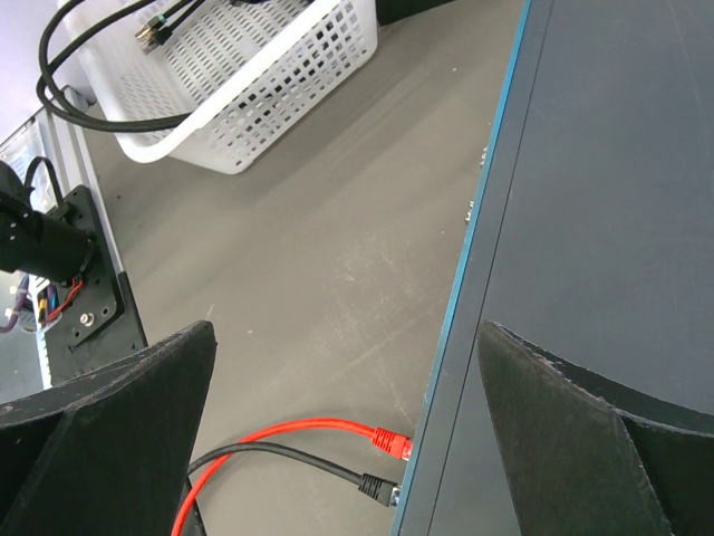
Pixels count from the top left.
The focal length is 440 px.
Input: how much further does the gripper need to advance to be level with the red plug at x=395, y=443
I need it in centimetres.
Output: It's 1.0cm.
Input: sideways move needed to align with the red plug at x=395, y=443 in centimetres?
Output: Roughly 2.7cm right.
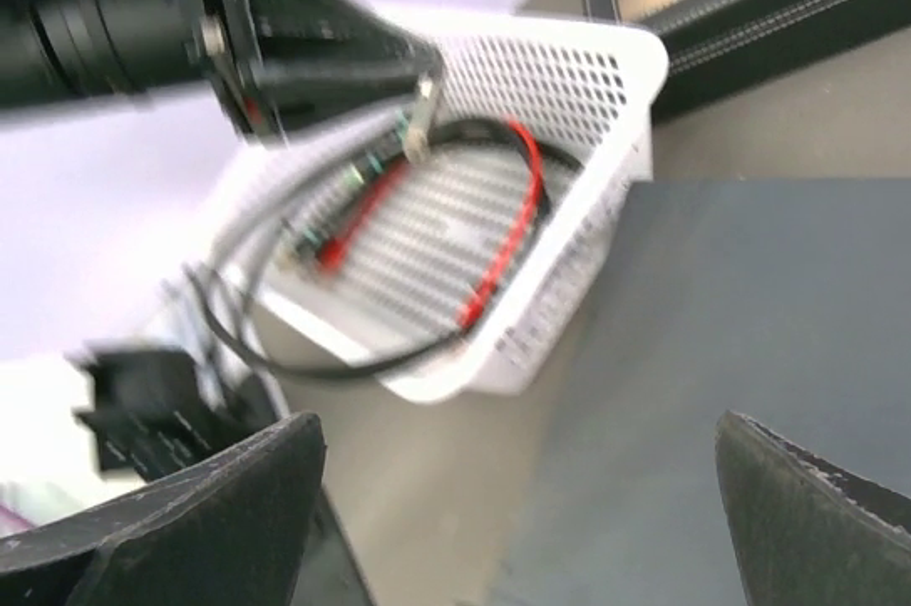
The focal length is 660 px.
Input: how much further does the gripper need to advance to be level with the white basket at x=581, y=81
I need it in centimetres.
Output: It's 34.8cm.
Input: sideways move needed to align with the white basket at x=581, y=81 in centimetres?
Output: Roughly 3.7cm right.
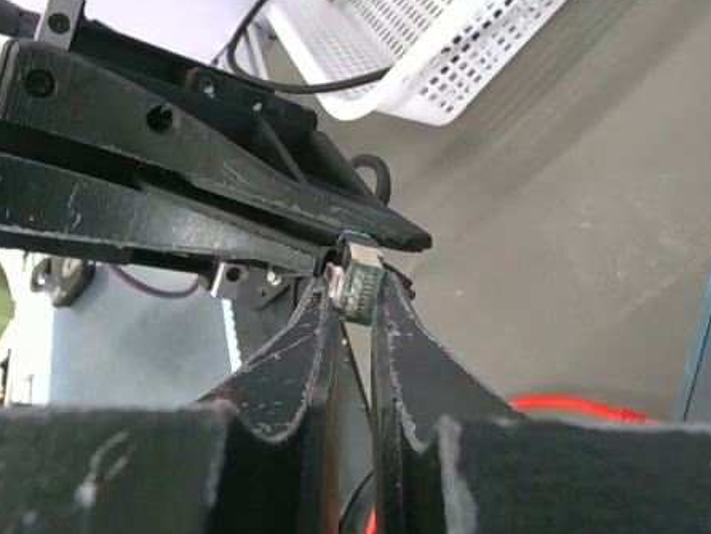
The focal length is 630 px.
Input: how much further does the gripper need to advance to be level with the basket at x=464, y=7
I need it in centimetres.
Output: It's 26.1cm.
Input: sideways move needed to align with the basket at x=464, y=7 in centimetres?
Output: Roughly 5.9cm right.
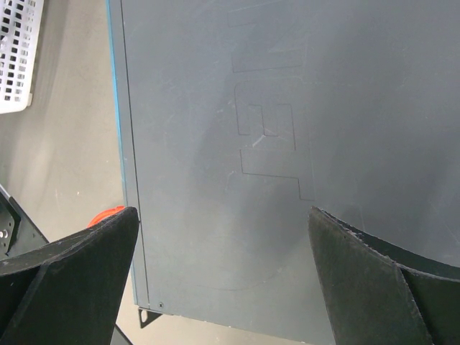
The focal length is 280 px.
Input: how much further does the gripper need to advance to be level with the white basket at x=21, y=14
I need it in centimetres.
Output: It's 29.8cm.
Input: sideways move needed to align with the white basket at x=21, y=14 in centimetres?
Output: Roughly 25.6cm left.
